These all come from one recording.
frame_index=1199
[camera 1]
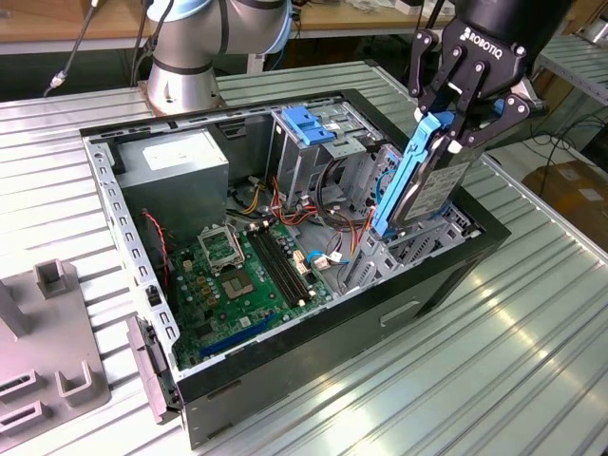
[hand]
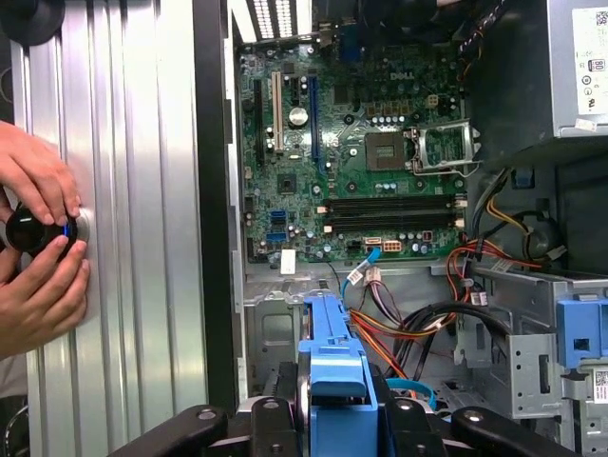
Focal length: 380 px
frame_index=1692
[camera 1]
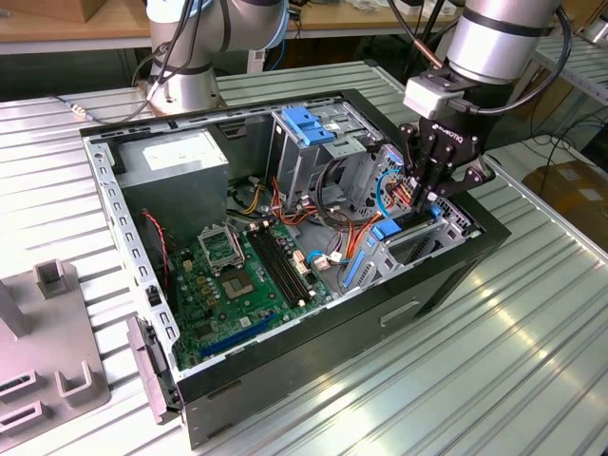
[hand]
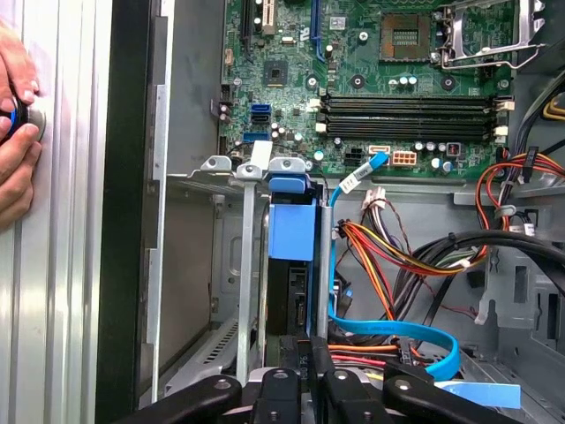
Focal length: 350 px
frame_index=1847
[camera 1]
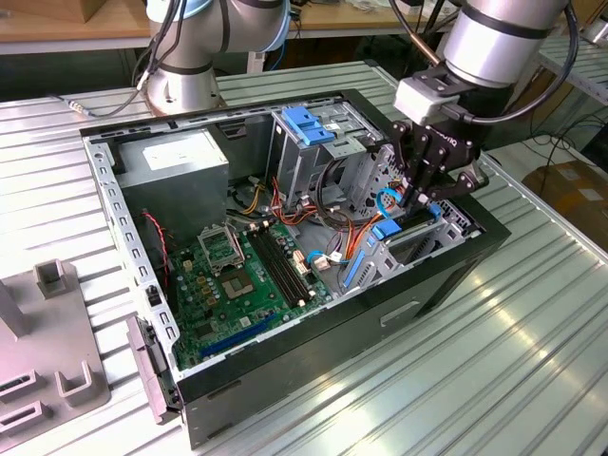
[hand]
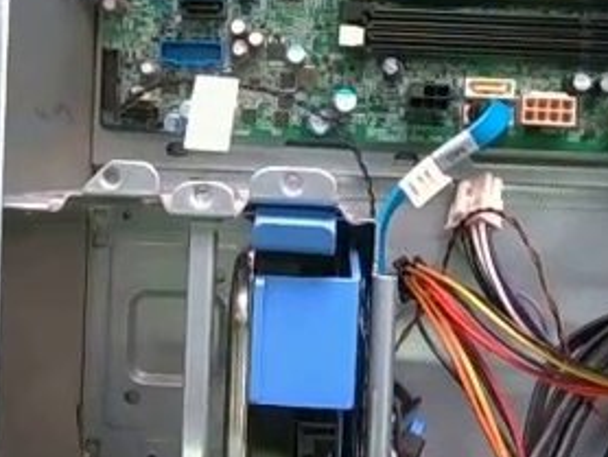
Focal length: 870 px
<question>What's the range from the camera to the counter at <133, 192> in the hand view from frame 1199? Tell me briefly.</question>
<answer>Somewhere near 0.44 m.</answer>
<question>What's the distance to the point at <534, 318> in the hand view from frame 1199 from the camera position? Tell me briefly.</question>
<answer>Maybe 0.29 m.</answer>
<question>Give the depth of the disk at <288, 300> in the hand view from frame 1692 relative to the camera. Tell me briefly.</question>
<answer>Close to 0.17 m.</answer>
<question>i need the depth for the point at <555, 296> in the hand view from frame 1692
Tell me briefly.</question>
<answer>Its depth is about 0.28 m.</answer>
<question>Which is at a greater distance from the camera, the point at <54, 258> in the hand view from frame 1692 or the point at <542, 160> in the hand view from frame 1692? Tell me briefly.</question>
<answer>The point at <54, 258> in the hand view from frame 1692 is more distant.</answer>
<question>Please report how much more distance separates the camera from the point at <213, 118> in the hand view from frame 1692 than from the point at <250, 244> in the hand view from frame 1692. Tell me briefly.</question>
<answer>The point at <213, 118> in the hand view from frame 1692 is 0.13 m farther back.</answer>
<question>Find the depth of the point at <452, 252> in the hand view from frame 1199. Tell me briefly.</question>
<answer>Close to 0.39 m.</answer>
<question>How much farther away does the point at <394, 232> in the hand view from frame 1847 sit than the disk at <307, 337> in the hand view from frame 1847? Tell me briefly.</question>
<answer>Something like 0.15 m.</answer>
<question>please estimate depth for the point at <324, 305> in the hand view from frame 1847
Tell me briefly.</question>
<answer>It's roughly 0.17 m from the lens.</answer>
